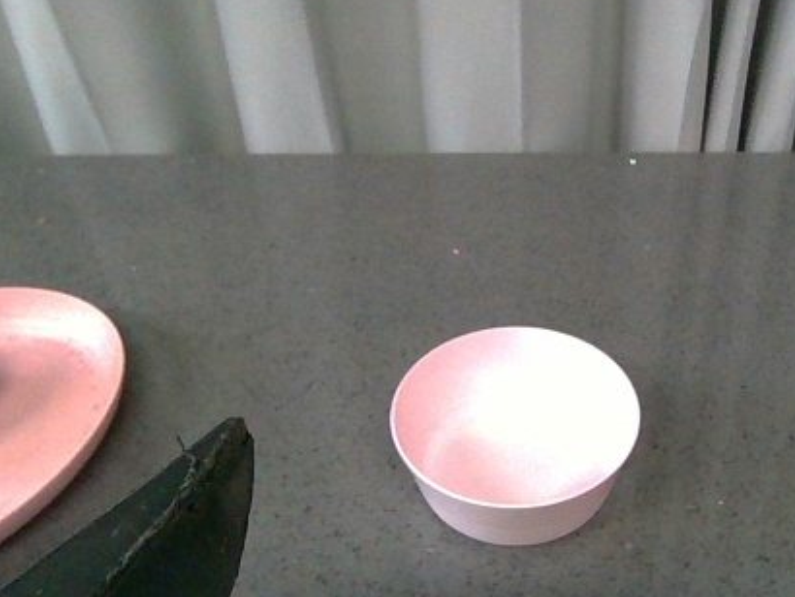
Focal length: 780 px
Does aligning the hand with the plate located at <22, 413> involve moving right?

no

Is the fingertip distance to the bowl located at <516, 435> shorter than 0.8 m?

yes

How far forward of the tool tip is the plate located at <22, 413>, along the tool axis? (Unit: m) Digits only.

0.254

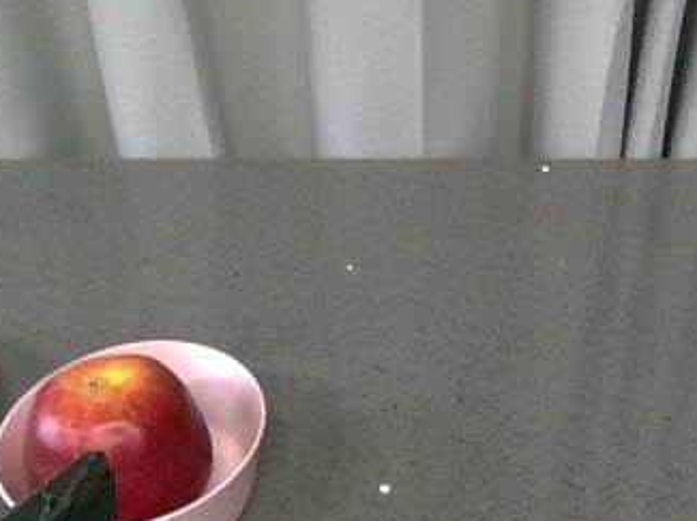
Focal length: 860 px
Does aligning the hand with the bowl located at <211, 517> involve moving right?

no

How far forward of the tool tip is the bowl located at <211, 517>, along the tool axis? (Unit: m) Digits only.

0.192

